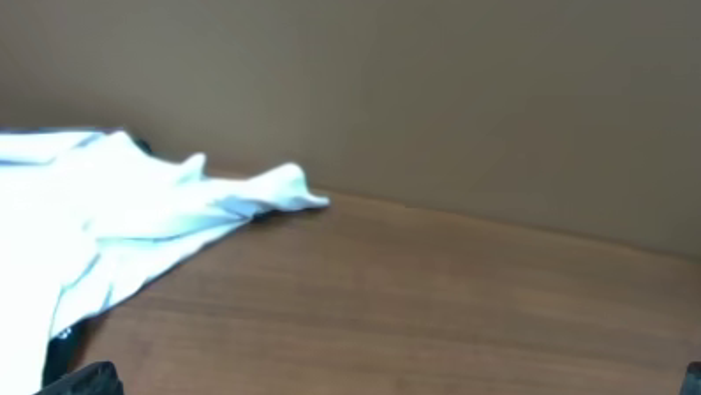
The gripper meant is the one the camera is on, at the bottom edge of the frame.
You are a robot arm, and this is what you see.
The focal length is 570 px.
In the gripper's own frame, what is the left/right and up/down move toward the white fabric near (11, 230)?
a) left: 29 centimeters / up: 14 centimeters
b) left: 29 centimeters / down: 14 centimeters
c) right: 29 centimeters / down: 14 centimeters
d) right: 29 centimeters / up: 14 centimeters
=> b) left: 29 centimeters / down: 14 centimeters
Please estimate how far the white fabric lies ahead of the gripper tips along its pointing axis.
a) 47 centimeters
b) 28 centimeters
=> b) 28 centimeters
